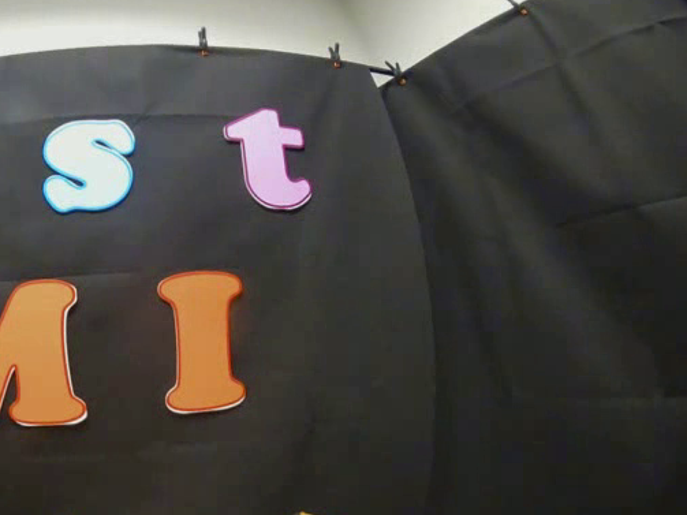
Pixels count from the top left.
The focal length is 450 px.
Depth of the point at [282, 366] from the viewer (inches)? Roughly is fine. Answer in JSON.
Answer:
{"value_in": 34}
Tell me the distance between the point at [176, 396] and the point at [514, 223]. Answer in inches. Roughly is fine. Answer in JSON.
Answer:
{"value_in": 32}
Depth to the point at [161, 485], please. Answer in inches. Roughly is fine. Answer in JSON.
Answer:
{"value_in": 27}
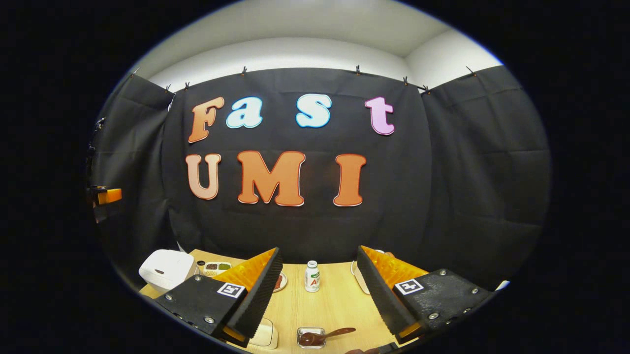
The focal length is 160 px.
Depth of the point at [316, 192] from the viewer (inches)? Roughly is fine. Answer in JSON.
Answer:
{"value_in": 32}
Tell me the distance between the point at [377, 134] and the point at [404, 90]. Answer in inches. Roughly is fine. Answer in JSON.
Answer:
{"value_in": 21}
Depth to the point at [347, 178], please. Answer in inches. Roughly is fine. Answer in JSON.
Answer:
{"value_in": 32}
